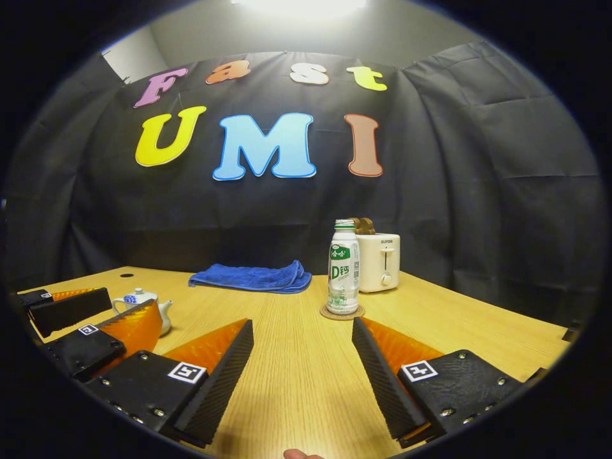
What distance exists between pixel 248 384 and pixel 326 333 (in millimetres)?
173

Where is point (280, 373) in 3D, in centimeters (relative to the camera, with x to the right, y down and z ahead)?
(-3.1, 20.5, 19.4)

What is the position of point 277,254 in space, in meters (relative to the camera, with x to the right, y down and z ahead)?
(-0.095, 0.094, 0.678)

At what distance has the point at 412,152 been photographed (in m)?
0.72

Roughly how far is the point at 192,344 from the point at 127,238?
0.80m

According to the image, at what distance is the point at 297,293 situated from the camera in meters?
0.51

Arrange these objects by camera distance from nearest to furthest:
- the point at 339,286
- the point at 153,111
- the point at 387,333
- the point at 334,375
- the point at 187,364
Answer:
the point at 187,364
the point at 387,333
the point at 334,375
the point at 339,286
the point at 153,111

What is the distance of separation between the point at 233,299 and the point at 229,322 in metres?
0.12

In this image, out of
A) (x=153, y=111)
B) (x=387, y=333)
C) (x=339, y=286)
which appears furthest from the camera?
(x=153, y=111)

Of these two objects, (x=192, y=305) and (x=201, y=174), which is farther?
(x=201, y=174)

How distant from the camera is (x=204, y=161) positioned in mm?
616

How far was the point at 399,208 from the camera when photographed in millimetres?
738

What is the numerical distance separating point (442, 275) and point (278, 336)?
2.258ft

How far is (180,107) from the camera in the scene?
1.980 ft

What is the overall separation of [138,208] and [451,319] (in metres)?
1.03

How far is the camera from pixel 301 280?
1.913 ft

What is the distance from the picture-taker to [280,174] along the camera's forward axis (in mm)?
652

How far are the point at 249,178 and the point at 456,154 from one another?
0.79 m

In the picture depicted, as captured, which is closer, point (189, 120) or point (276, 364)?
point (276, 364)

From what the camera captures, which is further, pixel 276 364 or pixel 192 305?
pixel 192 305

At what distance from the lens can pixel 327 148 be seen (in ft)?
2.25

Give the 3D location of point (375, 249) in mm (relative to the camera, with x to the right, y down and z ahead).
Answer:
(169, 54, 471)

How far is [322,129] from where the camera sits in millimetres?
683
